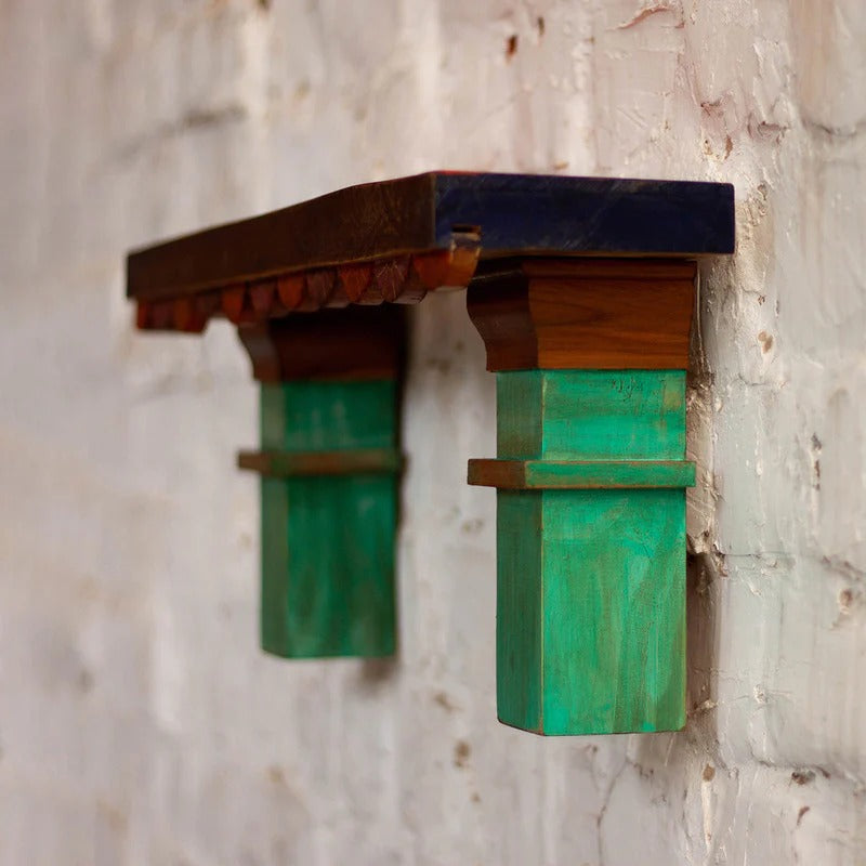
From where the picture was taken, the teal green wood block located at x=591, y=555 is about 1.41 m away.
The depth of the carved scalloped trim located at x=318, y=288 is 1.47 m.
The camera depth at the brown wooden bracket top located at x=417, y=241 is 1.31 m.
Looking through the camera, the point at x=572, y=399 is about 1.41 m away.
Straight-line distance, the brown wooden bracket top located at x=417, y=241 to the teal green wood block located at x=591, y=555: 0.22 m.
The straight-line distance between the point at x=819, y=265 and the carved scalloped trim located at x=318, y=288 is 0.30 m.
